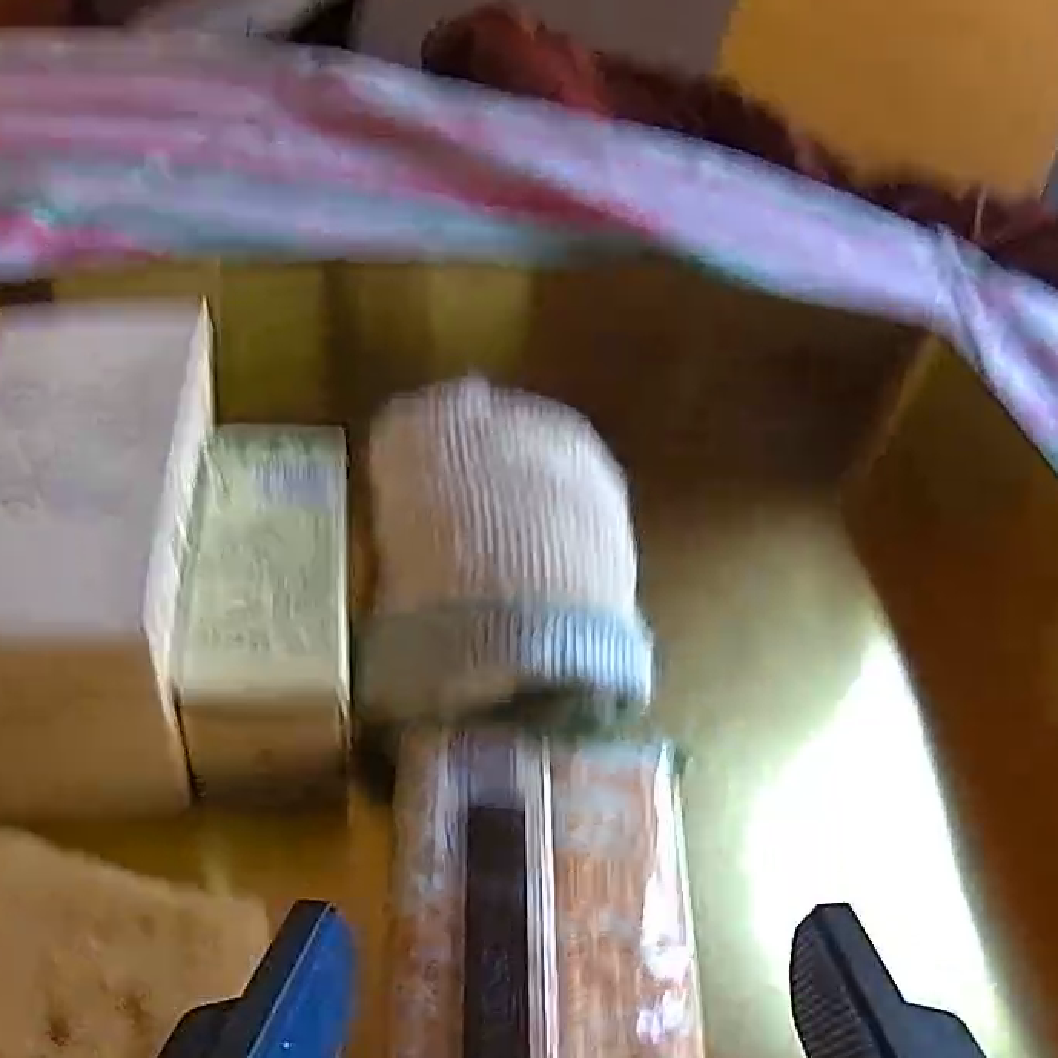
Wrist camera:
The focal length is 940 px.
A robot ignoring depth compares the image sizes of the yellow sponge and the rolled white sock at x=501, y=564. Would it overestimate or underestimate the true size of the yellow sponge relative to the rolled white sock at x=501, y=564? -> overestimate
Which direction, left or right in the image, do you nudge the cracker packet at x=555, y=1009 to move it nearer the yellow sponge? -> left
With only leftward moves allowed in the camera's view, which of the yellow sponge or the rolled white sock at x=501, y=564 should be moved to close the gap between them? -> the rolled white sock
